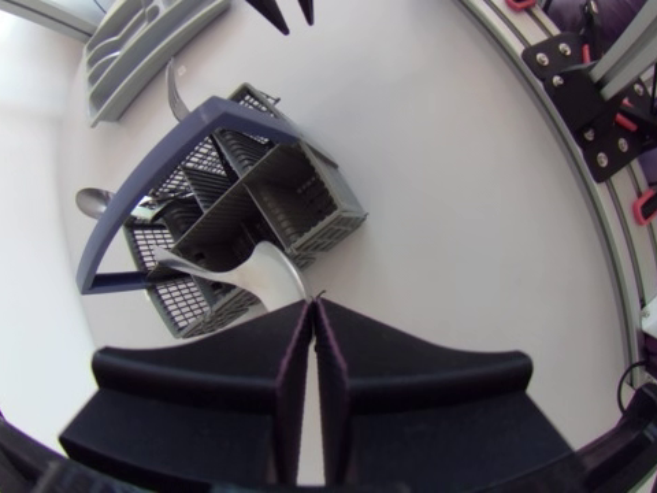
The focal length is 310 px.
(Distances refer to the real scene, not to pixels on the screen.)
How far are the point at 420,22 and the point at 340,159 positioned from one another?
21.0cm

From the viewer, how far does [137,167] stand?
15.9 cm

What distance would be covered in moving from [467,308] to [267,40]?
43.3cm

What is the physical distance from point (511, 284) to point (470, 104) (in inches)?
7.93

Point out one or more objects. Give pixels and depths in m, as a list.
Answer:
- organizer (147, 48): 0.415 m
- basket (245, 192): 0.269 m

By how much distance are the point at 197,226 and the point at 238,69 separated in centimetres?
26.1

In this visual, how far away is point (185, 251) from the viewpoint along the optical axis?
0.28m

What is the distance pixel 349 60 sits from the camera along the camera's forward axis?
0.33m

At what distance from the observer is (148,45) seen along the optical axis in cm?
41.0

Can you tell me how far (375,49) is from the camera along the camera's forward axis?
1.052ft

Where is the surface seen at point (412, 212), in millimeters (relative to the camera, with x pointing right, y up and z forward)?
(90, 35, 323)

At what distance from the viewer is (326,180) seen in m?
0.23

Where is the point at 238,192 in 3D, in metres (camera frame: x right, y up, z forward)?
(-0.078, 0.047, 0.260)

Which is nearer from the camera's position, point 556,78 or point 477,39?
point 556,78

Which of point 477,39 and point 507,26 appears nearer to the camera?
point 507,26

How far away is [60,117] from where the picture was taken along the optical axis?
61.5 centimetres

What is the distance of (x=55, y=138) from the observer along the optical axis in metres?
0.58

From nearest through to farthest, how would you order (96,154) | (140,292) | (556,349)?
(556,349), (140,292), (96,154)
